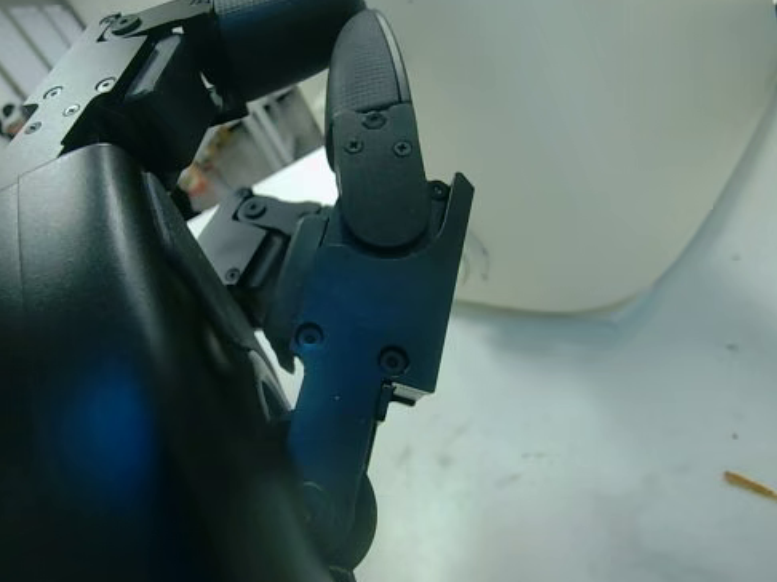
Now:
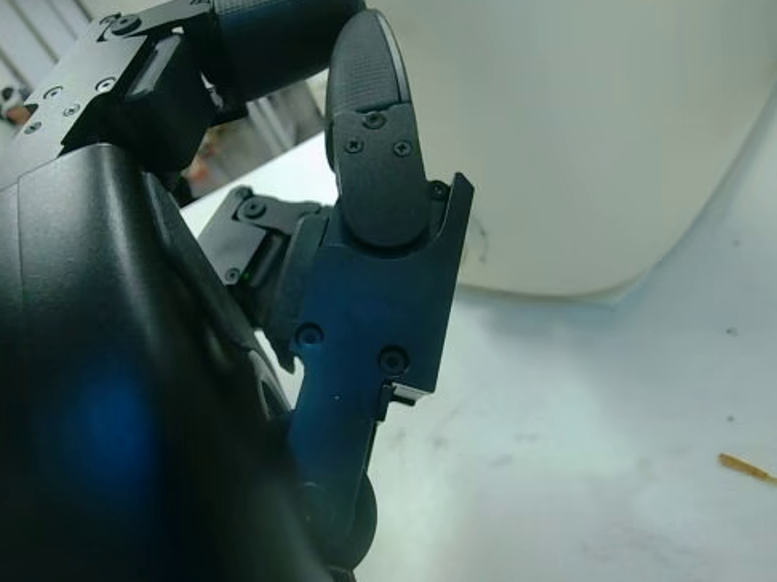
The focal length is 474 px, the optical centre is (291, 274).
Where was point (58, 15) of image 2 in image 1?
[58, 32]
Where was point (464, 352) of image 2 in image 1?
[468, 369]
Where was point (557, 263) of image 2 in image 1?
[558, 280]
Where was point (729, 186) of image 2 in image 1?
[726, 202]
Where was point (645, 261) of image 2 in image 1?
[645, 278]
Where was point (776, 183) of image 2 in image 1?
[772, 198]
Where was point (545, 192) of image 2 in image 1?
[546, 212]
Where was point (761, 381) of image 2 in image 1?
[763, 397]
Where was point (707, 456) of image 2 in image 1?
[712, 473]
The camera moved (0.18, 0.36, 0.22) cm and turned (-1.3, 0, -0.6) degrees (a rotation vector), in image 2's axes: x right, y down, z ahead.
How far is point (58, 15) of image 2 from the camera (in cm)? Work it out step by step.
Same point in image 1: (58, 32)
Lens distortion: small
With the camera's turn undone = (58, 32) rotated by (1.3, 0, 0.6) degrees = (58, 16)
Disparity in y = 16 - 15 = 1 px, too small to triangulate
Estimated depth ~ 346.5 cm
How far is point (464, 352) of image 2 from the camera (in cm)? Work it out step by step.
Same point in image 1: (468, 369)
Lens distortion: small
With the camera's turn undone = (468, 369) rotated by (1.3, 0, 0.6) degrees = (466, 360)
Disparity in y = 360 - 352 = 8 px, too small to triangulate
Estimated depth ~ 19.9 cm
